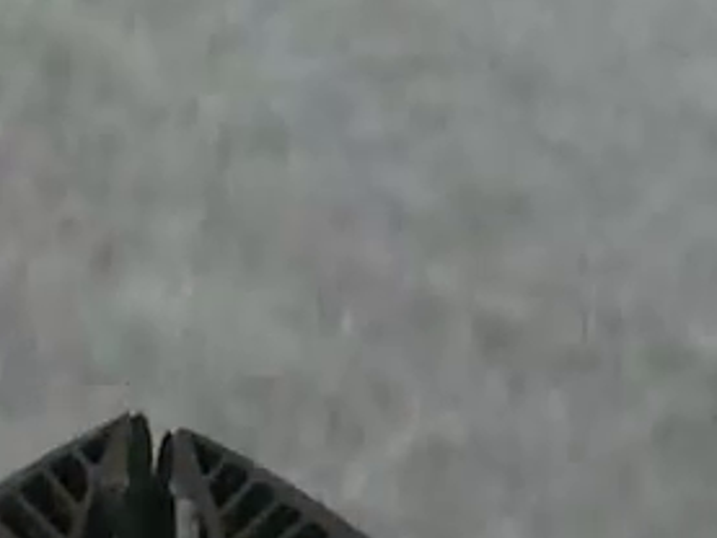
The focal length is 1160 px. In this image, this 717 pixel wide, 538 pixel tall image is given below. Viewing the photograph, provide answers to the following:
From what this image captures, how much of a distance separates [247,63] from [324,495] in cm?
11.7

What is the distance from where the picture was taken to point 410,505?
22.3 centimetres

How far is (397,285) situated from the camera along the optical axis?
0.256 m

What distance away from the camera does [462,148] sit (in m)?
0.291

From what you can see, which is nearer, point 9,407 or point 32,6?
point 9,407

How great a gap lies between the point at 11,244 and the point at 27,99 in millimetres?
43

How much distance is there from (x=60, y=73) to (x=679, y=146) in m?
0.162

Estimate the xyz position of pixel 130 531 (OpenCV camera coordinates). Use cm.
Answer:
(-2.2, 2.6, 11.3)

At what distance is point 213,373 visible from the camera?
0.227 m

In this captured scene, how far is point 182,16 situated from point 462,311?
104 mm

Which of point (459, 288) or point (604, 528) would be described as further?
point (459, 288)

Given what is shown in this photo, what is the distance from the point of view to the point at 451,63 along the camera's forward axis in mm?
311

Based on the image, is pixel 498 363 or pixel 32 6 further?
pixel 32 6

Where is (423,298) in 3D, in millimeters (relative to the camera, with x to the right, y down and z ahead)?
(14, 6, 256)

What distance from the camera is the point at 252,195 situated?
0.259 metres

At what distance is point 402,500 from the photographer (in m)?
0.223

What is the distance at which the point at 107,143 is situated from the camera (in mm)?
255

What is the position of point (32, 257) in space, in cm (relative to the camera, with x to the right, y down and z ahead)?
(-6.6, -0.2, 23.0)

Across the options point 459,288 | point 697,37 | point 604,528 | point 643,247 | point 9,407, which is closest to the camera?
point 9,407

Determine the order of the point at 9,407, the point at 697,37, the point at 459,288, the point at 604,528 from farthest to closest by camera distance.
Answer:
the point at 697,37
the point at 459,288
the point at 604,528
the point at 9,407

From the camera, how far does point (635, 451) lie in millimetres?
248

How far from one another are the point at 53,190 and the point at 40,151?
0.038 ft

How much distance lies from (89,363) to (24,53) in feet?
0.284
